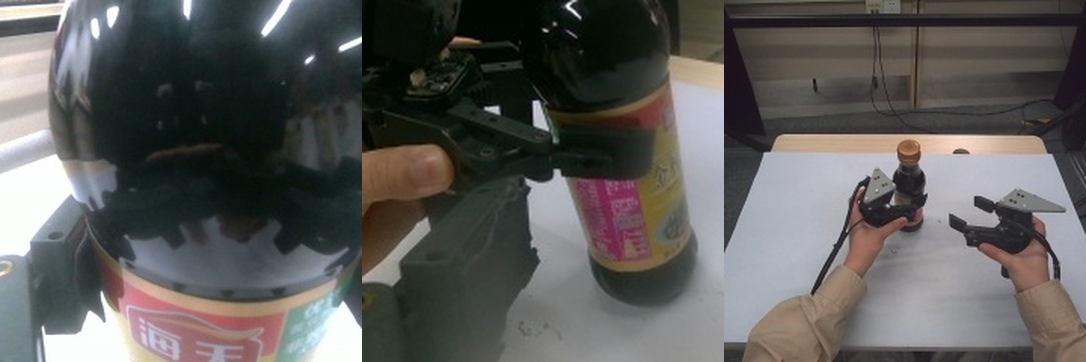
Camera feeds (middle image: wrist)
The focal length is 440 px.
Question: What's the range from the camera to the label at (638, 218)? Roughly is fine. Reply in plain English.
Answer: Close to 0.20 meters.

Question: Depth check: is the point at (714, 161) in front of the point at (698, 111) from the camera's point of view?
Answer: Yes.

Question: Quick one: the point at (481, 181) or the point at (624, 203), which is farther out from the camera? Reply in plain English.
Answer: The point at (624, 203) is the more distant one.

